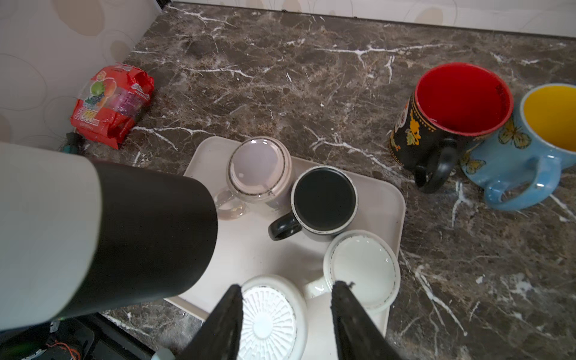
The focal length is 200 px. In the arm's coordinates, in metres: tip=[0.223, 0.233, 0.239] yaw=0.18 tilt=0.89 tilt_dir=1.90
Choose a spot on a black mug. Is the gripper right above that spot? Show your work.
Black mug: at (325, 194)
Going straight down, the gripper lands at: (312, 278)
Offset right in the picture ≈ 0.025 m
Offset up in the picture ≈ 0.089 m
Picture right, in the arm's axes = (cos(yaw), sin(yaw)) = (cos(0.18), sin(0.18)) = (0.984, 0.179)
Picture up, in the arm's axes = (-sin(yaw), cos(yaw)) = (-0.179, 0.984)
Move = offset right × picture right + offset up × picture up = 0.025 × (0.984, 0.179) + 0.089 × (-0.179, 0.984) = (0.009, 0.092) m
New position = tip + move = (0.223, 0.233) + (0.009, 0.092) = (0.232, 0.325) m
Distance to move = √(0.009² + 0.092²) = 0.092 m
Lined up (within 0.02 m)? 0.092 ≥ 0.02, so no
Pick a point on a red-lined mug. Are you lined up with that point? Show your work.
Red-lined mug: at (460, 103)
Going straight down, the gripper lands at: (312, 278)
Offset right in the picture ≈ 0.229 m
Offset up in the picture ≈ 0.216 m
Picture right, in the arm's axes = (cos(yaw), sin(yaw)) = (cos(0.18), sin(0.18)) = (0.984, 0.179)
Picture up, in the arm's axes = (-sin(yaw), cos(yaw)) = (-0.179, 0.984)
Move = offset right × picture right + offset up × picture up = 0.229 × (0.984, 0.179) + 0.216 × (-0.179, 0.984) = (0.187, 0.254) m
New position = tip + move = (0.223, 0.233) + (0.187, 0.254) = (0.410, 0.487) m
Distance to move = √(0.187² + 0.254²) = 0.315 m
Lined up (within 0.02 m)? 0.315 ≥ 0.02, so no
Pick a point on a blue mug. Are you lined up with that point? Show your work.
Blue mug: at (526, 153)
Going straight down, the gripper lands at: (312, 278)
Offset right in the picture ≈ 0.252 m
Offset up in the picture ≈ 0.122 m
Picture right, in the arm's axes = (cos(yaw), sin(yaw)) = (cos(0.18), sin(0.18)) = (0.984, 0.179)
Picture up, in the arm's axes = (-sin(yaw), cos(yaw)) = (-0.179, 0.984)
Move = offset right × picture right + offset up × picture up = 0.252 × (0.984, 0.179) + 0.122 × (-0.179, 0.984) = (0.226, 0.165) m
New position = tip + move = (0.223, 0.233) + (0.226, 0.165) = (0.449, 0.398) m
Distance to move = √(0.226² + 0.165²) = 0.280 m
Lined up (within 0.02 m)? 0.280 ≥ 0.02, so no
